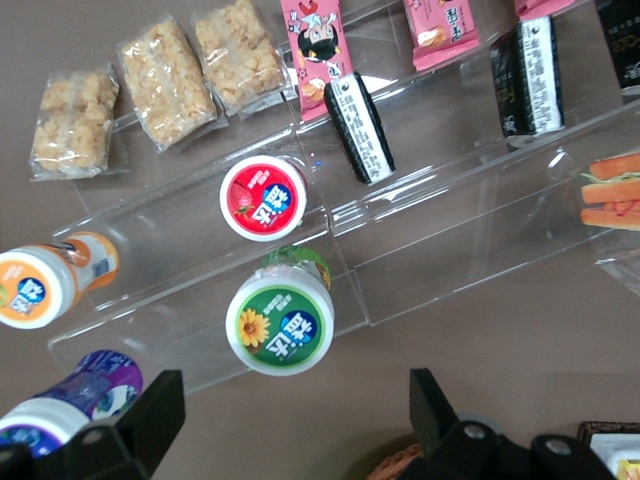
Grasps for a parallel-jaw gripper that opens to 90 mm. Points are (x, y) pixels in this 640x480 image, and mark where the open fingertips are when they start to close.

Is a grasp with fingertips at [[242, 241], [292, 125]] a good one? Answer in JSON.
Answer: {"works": false, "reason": "blocked"}

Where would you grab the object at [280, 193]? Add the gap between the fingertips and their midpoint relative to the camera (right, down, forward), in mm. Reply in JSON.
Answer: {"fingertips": [[210, 207], [328, 178]], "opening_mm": 86, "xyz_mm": [-39, -33, 269]}

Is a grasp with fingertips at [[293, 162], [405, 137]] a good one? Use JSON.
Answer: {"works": false, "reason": "blocked"}

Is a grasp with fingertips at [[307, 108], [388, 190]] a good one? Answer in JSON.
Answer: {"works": true}

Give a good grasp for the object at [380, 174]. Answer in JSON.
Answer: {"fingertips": [[325, 148], [390, 120]]}

